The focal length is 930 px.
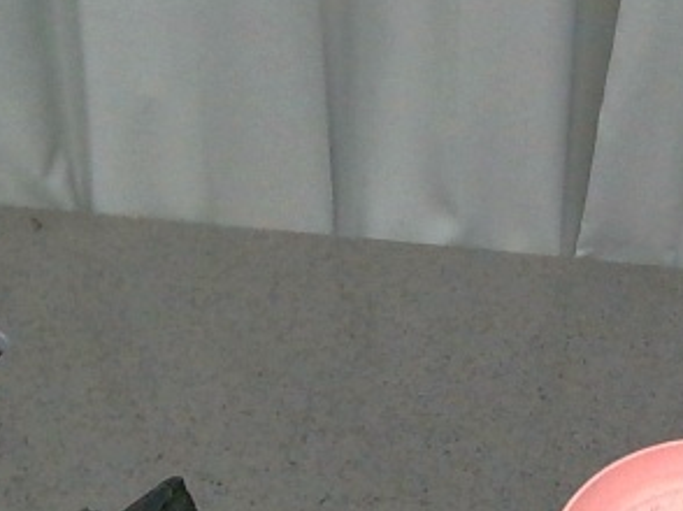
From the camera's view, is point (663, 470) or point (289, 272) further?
point (289, 272)

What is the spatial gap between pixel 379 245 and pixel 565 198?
15.7 centimetres

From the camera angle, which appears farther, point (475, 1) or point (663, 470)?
point (475, 1)

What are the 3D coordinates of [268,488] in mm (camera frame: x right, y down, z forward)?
(-40, 130, 521)

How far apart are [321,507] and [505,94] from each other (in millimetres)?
354

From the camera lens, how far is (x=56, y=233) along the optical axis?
811 mm

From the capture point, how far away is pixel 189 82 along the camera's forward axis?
0.77 meters

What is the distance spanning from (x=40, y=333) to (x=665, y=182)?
0.47 meters

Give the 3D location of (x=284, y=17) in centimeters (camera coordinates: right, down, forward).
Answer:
(-3.9, -17.5, 72.3)

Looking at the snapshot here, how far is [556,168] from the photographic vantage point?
0.72 metres

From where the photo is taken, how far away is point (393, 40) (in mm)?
715

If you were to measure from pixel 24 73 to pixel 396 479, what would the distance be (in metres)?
0.49

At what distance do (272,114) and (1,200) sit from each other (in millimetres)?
268

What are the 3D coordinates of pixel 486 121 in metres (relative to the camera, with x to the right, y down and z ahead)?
(0.113, -0.103, 0.720)

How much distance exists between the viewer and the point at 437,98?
2.378 ft

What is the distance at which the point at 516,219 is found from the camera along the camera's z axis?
0.75m

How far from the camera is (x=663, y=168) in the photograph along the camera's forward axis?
2.276ft

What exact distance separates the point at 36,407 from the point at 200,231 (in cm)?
24.6

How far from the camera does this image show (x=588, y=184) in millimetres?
710

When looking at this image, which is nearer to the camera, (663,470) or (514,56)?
(663,470)

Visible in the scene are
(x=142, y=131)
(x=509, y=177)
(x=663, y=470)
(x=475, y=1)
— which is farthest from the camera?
(x=142, y=131)

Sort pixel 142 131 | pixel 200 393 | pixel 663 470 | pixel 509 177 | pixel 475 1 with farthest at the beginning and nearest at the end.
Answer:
pixel 142 131, pixel 509 177, pixel 475 1, pixel 200 393, pixel 663 470

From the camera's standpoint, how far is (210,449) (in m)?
0.56
